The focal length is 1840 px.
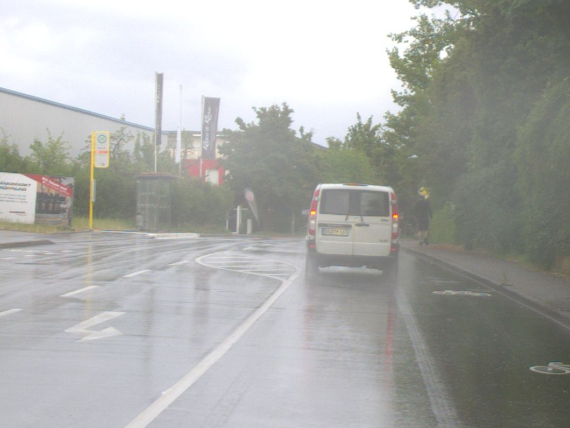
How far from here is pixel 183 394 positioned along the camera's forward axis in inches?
572

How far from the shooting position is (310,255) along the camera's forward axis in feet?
117

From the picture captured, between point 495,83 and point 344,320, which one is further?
point 495,83

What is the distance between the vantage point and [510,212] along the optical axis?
1894 inches

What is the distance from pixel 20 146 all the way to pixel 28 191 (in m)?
4.82

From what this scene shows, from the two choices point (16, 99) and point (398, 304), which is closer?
point (398, 304)

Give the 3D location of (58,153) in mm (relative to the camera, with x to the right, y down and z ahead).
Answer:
(-9520, -2531, 77689)

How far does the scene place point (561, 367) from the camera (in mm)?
18406

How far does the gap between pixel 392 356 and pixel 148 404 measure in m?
22.1

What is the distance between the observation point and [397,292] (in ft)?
116

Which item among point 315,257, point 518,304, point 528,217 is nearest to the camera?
point 518,304

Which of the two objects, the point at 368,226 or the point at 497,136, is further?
the point at 497,136

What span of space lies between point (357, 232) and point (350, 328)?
6.07 ft

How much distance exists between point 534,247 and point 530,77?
5.71 meters

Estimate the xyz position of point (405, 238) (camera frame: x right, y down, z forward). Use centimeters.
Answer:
(232, 47, 3555)

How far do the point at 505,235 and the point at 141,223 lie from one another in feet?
103

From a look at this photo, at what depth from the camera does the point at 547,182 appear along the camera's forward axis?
147 feet

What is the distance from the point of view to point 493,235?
170 ft

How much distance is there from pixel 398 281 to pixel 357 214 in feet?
5.65

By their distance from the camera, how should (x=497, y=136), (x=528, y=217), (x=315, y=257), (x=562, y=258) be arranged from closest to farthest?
(x=315, y=257) < (x=562, y=258) < (x=528, y=217) < (x=497, y=136)

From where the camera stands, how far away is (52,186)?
65600mm

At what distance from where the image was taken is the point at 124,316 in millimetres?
22650

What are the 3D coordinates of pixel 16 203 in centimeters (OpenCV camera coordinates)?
(-947, -35, 6498)
